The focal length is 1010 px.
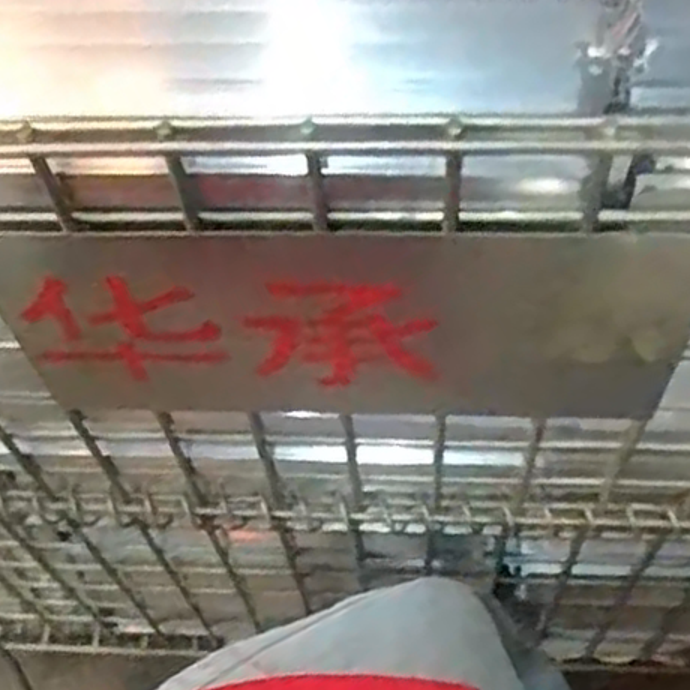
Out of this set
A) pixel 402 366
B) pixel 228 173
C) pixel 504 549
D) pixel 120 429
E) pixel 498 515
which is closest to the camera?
pixel 228 173

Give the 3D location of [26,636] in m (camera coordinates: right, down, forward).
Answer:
(-0.303, 0.277, 0.937)

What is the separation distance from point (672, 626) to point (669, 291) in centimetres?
51.3

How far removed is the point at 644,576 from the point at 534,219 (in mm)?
428

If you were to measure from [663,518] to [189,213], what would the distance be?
0.38 metres

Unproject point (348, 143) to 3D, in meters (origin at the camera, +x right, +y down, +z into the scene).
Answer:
(0.001, -0.069, 0.352)

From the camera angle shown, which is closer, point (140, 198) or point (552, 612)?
point (140, 198)

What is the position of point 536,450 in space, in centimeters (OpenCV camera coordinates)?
(10.5, 5.8, 55.8)

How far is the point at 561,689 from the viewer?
0.85 m

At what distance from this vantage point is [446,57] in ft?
1.43

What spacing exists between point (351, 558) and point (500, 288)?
37.1cm

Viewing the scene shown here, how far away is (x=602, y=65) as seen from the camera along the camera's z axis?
0.39 m

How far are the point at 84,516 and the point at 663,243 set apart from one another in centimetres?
42.8

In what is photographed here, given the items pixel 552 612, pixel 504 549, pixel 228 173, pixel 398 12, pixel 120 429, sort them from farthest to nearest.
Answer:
pixel 552 612, pixel 504 549, pixel 120 429, pixel 398 12, pixel 228 173

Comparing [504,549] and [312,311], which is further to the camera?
[504,549]

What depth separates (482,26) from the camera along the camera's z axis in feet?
1.39

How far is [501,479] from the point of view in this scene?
0.60 meters

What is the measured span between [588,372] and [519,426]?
74 mm

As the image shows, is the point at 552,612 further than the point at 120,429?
Yes

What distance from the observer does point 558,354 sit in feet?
1.49

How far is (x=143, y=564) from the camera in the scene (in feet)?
2.53

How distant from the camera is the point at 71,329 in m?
0.46

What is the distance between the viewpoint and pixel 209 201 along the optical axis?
39.1 cm
